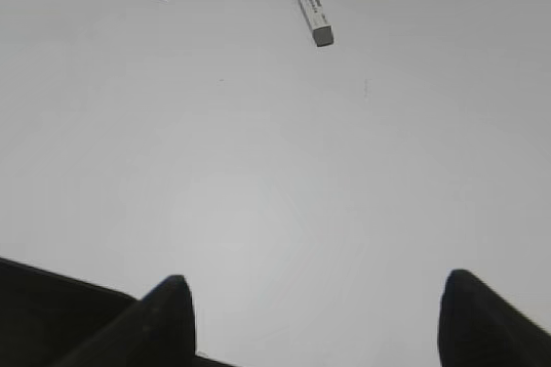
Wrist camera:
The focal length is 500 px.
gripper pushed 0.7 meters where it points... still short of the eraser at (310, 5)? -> no
